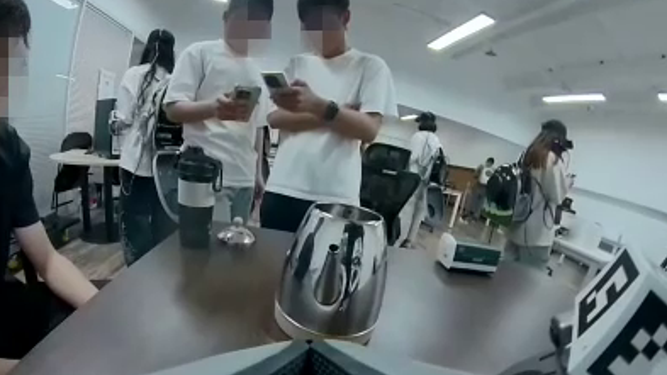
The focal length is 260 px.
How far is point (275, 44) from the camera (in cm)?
394.8
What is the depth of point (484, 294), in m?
0.551
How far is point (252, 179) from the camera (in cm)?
113.5
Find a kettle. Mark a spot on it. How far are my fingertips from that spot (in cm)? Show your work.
Where the fingertips would meet: at (330, 334), depth ≈ 11.0 cm
Kettle: at (330, 294), depth ≈ 28.3 cm
Ahead = object depth - fingertip depth = 28.3 - 11.0 = 17.3 cm
Right of the fingertips ≈ 1.2 cm
Down from the fingertips ≈ 3.5 cm
Straight-line distance = √(ahead² + right² + down²) = √(17.3² + 1.2² + 3.5²) = 17.7 cm
